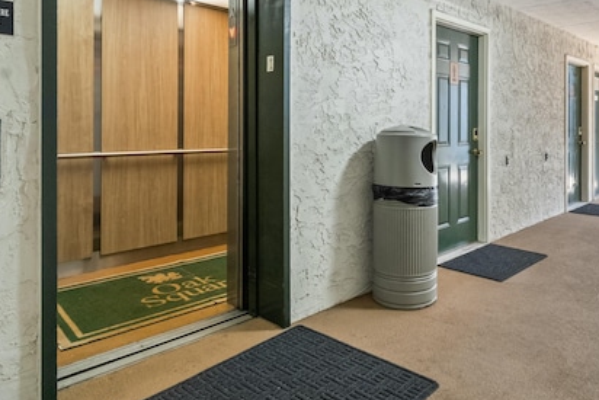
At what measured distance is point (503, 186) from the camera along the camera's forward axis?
4.45 m

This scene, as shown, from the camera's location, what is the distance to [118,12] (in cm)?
398

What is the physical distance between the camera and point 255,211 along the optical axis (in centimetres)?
281

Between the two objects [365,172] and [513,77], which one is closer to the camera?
[365,172]

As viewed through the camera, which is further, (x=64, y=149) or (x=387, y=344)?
(x=64, y=149)

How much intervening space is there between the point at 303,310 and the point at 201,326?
601 mm

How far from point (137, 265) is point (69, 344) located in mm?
1511

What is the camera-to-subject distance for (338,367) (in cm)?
223

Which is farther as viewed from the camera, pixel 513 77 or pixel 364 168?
pixel 513 77

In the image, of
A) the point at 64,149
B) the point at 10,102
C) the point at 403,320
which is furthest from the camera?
the point at 64,149

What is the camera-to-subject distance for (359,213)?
3035 millimetres

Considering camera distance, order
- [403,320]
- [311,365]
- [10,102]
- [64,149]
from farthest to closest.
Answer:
[64,149], [403,320], [311,365], [10,102]

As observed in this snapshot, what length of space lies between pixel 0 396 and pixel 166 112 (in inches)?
116

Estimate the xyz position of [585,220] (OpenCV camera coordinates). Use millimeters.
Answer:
(3740, 277, 5208)

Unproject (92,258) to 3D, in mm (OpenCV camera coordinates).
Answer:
(-1738, 483, 4066)

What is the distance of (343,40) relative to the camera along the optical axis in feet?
9.18

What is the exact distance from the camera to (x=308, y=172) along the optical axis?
2.71 metres

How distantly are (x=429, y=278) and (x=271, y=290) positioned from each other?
3.46 ft

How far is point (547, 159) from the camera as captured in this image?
5.17 meters

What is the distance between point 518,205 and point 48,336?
14.8ft

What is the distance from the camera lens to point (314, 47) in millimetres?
2652

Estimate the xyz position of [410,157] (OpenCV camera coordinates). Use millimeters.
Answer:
(743, -279, 2771)

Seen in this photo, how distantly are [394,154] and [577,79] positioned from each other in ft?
17.1
